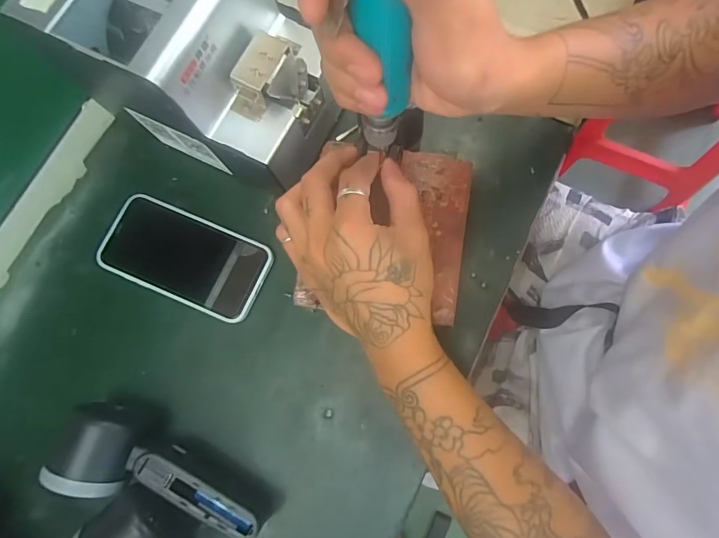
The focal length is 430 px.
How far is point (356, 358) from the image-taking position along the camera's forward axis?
0.373 meters

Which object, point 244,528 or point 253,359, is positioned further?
point 253,359

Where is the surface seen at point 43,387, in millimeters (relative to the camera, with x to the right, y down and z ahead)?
(-268, 102, 404)

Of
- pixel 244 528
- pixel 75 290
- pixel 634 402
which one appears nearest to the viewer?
pixel 634 402

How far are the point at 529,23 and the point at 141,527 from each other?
0.553 meters

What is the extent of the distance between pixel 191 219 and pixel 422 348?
0.247 metres

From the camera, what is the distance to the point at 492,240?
1.272 ft

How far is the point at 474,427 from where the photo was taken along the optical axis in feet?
0.919

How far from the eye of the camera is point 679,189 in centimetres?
97.3

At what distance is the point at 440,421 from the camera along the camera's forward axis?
28.4 centimetres

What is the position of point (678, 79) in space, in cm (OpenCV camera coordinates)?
(23.2, -13.7, 28.7)

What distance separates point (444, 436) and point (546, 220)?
366mm

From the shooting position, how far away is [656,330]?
30.3cm

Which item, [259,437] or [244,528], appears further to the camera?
[259,437]

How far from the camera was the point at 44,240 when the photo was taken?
42.1 cm

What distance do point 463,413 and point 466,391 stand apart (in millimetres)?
15

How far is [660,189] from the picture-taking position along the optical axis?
0.985 meters

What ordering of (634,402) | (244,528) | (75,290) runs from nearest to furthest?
(634,402), (244,528), (75,290)

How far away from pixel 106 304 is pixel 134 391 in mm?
82

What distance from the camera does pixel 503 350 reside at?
564mm

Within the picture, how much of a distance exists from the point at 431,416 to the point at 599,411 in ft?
0.443

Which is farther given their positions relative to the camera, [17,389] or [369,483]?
[17,389]

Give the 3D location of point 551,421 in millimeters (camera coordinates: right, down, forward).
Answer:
(211, 167, 452)
